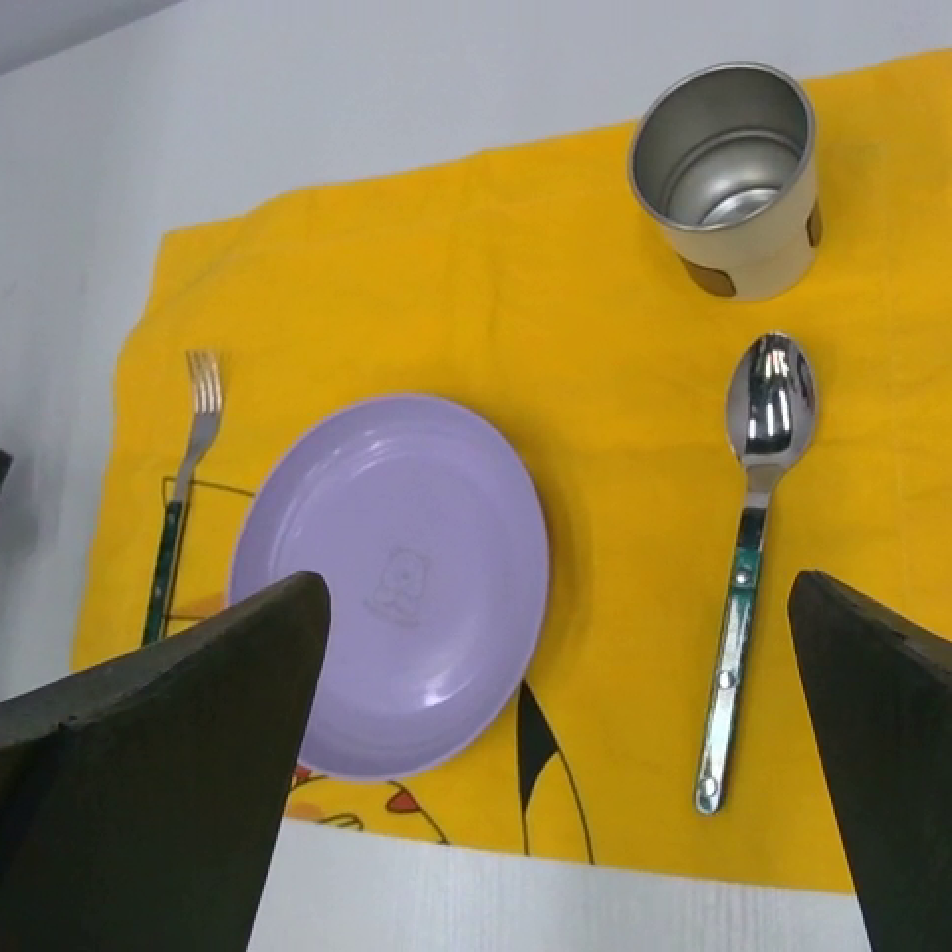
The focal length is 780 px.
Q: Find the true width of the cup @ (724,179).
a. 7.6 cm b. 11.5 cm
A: a
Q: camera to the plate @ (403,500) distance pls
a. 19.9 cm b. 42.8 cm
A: b
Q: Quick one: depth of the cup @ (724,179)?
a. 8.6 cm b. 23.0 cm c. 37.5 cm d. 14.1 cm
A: c
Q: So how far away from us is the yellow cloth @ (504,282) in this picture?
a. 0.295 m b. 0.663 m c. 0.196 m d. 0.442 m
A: d
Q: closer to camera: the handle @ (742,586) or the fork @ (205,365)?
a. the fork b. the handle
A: b
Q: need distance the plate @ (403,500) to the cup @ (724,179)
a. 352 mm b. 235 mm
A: b
